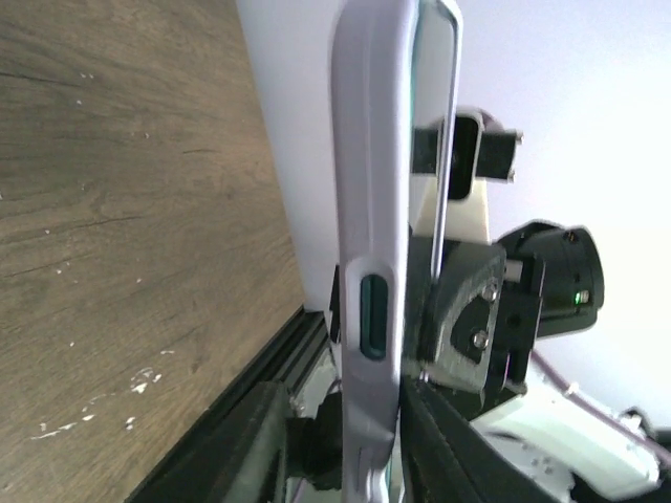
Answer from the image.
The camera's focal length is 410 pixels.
What distance separates pixel (560, 466) from the camera?

15.3 inches.

What distance is there between pixel (560, 466) and pixel (644, 190)?

17.1 inches.

dist pixel (202, 289) to pixel (89, 400)?

6.4 inches.

what depth is pixel (302, 137) at

27.2 inches.

For this image, determine the depth of pixel (89, 400).

11.1 inches.

Range to pixel (644, 190)?

23.6 inches.

Would pixel (202, 289) be farther from the viewpoint than pixel (326, 197)? (Y/N)

N.

Quick check: how far is pixel (302, 137) from pixel (35, 485)?

22.5 inches.

